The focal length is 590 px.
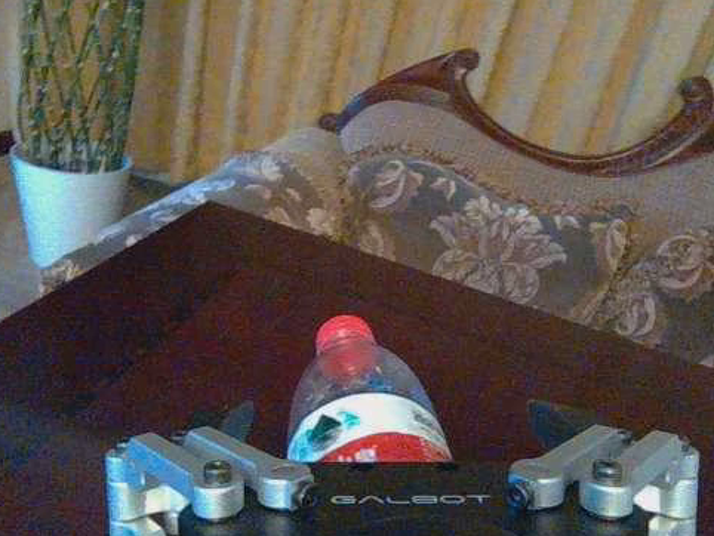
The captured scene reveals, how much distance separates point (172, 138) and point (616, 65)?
1664mm

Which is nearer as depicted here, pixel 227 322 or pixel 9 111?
pixel 227 322

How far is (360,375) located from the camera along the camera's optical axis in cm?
24.3

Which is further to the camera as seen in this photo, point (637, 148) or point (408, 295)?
point (637, 148)

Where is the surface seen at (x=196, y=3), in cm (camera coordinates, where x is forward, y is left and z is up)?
(211.8, 58.2, 95.7)

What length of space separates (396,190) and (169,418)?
111.8cm

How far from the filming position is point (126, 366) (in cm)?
30.4

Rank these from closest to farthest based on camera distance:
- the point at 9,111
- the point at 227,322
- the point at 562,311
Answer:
the point at 227,322 < the point at 562,311 < the point at 9,111

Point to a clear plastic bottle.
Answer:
(365, 410)

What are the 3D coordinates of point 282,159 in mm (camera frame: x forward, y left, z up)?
(1309, 167, 243)

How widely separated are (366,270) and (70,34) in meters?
1.66

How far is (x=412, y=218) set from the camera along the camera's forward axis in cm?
135.8

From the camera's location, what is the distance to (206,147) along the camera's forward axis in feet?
7.77

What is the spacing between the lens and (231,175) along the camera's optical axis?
1.18m

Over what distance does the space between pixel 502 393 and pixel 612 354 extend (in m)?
0.12

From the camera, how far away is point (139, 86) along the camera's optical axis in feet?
7.61

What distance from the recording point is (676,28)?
1.77 metres

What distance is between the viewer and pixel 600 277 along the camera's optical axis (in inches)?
53.26
